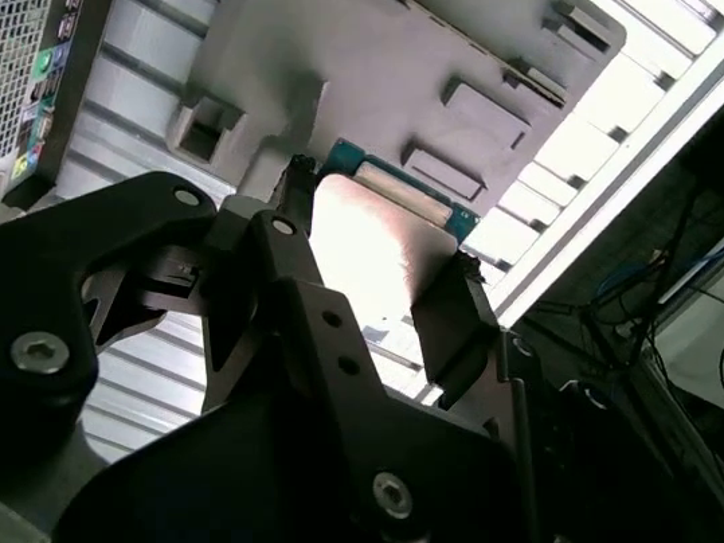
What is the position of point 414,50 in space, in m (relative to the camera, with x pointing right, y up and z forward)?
(0.031, 0.133, 0.320)

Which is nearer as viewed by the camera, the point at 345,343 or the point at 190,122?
the point at 345,343

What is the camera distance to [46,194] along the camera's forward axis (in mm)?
341

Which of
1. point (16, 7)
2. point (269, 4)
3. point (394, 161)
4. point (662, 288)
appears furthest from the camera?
point (662, 288)

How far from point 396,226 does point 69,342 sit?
0.093m

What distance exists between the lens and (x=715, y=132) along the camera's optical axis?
3.924 feet

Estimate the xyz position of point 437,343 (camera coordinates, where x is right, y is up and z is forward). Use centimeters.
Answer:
(2.0, -1.9, 14.1)

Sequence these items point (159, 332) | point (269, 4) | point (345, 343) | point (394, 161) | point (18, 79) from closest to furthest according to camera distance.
point (345, 343)
point (18, 79)
point (269, 4)
point (394, 161)
point (159, 332)

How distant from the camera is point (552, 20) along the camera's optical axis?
31.1 centimetres

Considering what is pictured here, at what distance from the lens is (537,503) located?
73 mm

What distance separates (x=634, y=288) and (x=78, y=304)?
142.6cm

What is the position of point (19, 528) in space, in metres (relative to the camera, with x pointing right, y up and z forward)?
(-0.036, -0.027, 0.054)

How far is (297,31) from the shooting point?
313 mm

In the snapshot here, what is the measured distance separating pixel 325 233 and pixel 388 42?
0.218 meters

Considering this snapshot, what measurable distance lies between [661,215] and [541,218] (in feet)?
3.651

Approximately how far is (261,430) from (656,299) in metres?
1.301

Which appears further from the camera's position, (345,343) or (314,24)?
(314,24)

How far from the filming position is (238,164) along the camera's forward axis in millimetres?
358

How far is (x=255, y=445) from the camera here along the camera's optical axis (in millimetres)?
68

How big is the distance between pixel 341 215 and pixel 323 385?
0.074 m

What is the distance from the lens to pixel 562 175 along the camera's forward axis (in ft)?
1.227

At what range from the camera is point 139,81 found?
0.332 metres

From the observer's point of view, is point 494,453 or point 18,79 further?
point 18,79
